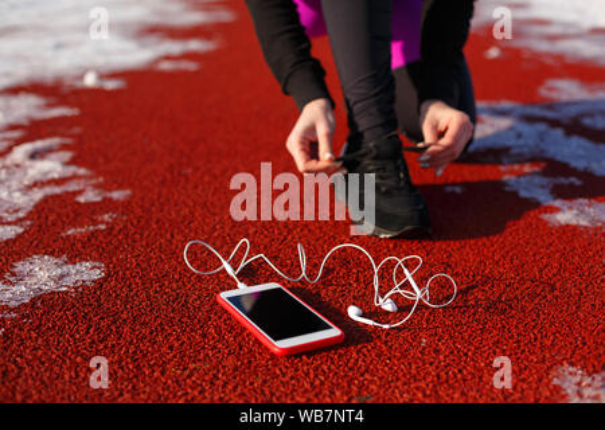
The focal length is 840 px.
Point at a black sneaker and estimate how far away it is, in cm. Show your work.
Location: (389, 188)
Edge pixels: (369, 143), (410, 237)
Size in pixels = √((410 − 369)² + (237 − 143)²) = 103 px
Actual size ≈ 13.6 cm
Distance = focal length × actual size ÷ size in pixels = 840 × 13.6 ÷ 103 = 110.9 cm
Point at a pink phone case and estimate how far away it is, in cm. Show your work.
Location: (270, 343)
Edge pixels: (218, 301), (340, 341)
Size in pixels = √((340 − 218)² + (341 − 301)²) = 128 px
Actual size ≈ 13.7 cm
Distance = focal length × actual size ÷ size in pixels = 840 × 13.7 ÷ 128 = 89.9 cm
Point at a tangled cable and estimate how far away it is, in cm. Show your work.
Location: (379, 300)
Edge pixels: (183, 251), (455, 294)
Size in pixels = √((455 − 183)² + (294 − 251)²) = 275 px
Actual size ≈ 32.0 cm
Distance = focal length × actual size ÷ size in pixels = 840 × 32.0 ÷ 275 = 97.7 cm
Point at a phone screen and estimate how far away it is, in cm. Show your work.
Location: (278, 313)
Edge pixels: (226, 297), (331, 327)
Size in pixels = √((331 − 226)² + (327 − 297)²) = 109 px
Actual size ≈ 12.1 cm
Distance = focal length × actual size ÷ size in pixels = 840 × 12.1 ÷ 109 = 93.2 cm
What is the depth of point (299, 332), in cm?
90.4
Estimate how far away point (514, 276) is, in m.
1.03
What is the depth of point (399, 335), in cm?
92.6
